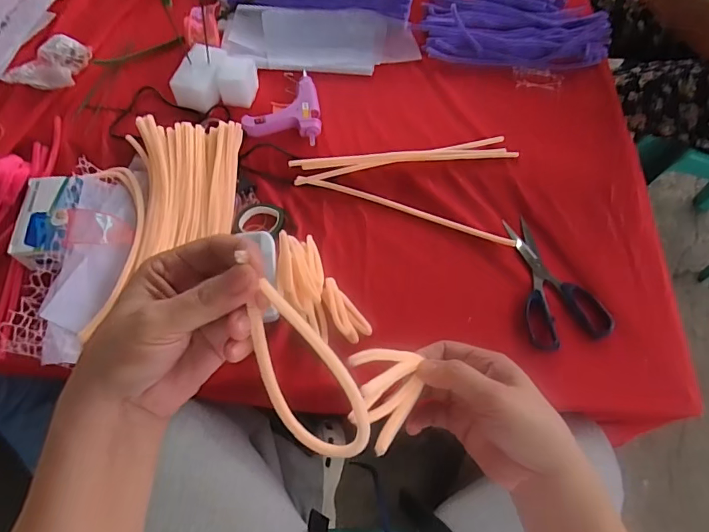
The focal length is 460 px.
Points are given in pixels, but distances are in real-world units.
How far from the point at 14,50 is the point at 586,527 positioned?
0.93 meters

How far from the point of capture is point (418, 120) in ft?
2.22

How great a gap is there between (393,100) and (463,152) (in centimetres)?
13.9

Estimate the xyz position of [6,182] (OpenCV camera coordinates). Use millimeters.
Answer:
(-450, -108, 598)

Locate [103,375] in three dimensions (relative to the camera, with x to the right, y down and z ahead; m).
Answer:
(-0.133, 0.058, 0.245)

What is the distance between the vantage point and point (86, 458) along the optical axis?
0.25m

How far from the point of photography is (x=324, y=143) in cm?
64.5

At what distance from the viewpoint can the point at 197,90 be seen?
2.117 ft

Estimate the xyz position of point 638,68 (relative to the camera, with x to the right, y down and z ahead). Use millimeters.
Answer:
(517, -359, 843)

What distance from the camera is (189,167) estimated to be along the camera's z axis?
58.9 centimetres

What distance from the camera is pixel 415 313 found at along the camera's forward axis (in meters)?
0.56

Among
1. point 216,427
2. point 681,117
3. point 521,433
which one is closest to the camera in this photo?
point 521,433

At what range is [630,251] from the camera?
0.58 m

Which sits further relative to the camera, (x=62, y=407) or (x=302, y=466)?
(x=302, y=466)

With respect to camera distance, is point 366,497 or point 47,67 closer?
point 47,67

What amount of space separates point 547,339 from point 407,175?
0.27 meters

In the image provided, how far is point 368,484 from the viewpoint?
0.89 metres

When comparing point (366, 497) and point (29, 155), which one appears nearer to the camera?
point (29, 155)

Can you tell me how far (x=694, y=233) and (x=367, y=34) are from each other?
3.506ft

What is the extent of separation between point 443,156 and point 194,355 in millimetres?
474

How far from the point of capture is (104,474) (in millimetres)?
259

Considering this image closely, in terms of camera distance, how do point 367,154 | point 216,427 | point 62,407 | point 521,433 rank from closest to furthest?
point 62,407
point 521,433
point 216,427
point 367,154
